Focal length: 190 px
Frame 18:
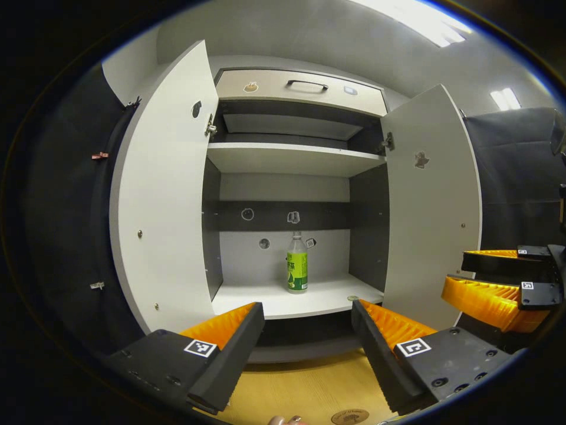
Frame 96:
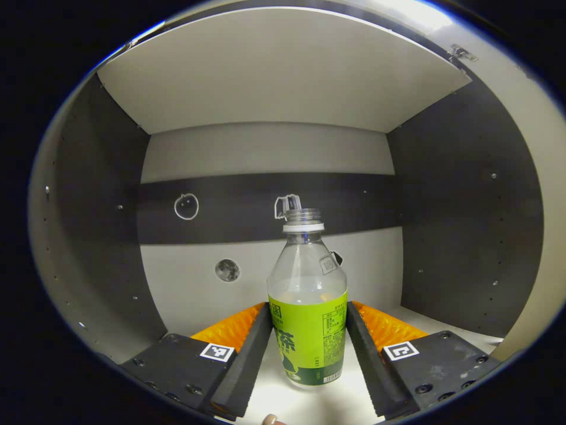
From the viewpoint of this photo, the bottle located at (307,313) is 0.105 m away.
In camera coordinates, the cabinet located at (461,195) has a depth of 0.180 m.
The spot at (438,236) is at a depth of 0.233 m.
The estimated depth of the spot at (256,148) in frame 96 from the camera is 0.310 m.
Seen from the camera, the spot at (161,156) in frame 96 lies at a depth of 0.290 m.
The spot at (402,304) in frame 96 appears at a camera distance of 0.309 m.
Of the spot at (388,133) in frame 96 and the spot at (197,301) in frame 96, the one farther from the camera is the spot at (388,133) in frame 96.
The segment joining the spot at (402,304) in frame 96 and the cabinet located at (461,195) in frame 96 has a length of 0.297 m.
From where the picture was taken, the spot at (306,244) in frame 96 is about 0.128 m away.
